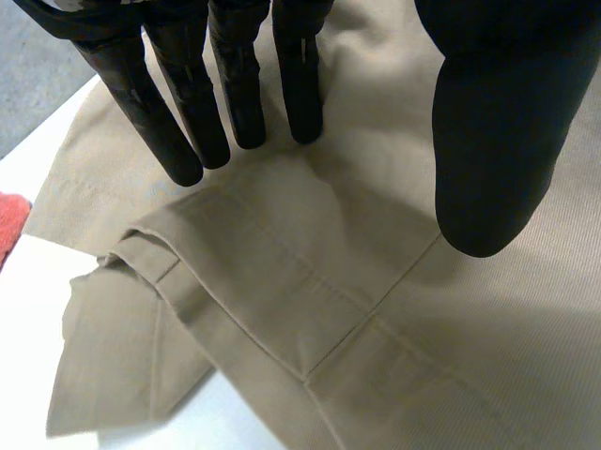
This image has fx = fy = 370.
What's the range from the camera to the point at <30, 199>?
36.6 centimetres
How far back from the lens is the point at <42, 165>?
42.2 centimetres
The point at <9, 174> and the point at <15, 68>: how much farther off is the second one?
7.1 centimetres
What's nearer the camera in this picture, the point at <35, 307> or the point at <28, 40>?
the point at <35, 307>
Is the point at <26, 292> out past 50 centimetres from the camera? Write 1 for yes and 0 for no.
0
Give an estimate of the distance between the point at <35, 307> and the point at <15, 68>.
49.0 centimetres
